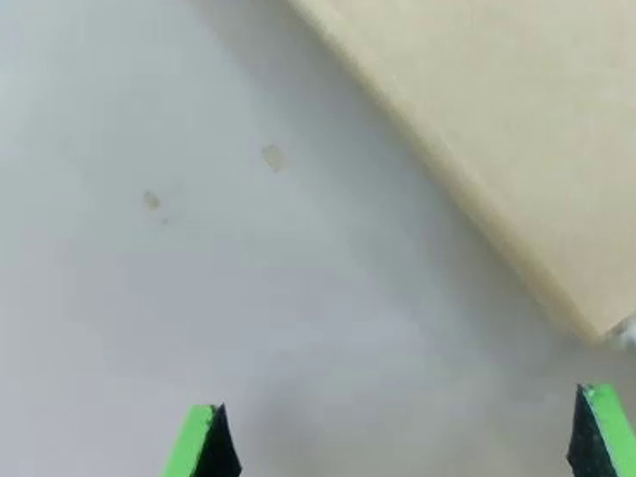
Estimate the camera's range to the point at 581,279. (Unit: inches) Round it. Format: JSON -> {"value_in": 5}
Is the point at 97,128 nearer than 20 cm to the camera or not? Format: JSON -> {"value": false}
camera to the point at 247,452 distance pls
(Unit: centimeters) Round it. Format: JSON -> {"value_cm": 26}
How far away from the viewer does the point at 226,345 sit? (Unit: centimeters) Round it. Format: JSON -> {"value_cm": 26}
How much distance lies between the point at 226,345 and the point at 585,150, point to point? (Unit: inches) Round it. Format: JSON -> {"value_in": 7}
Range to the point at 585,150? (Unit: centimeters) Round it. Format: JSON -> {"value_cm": 12}
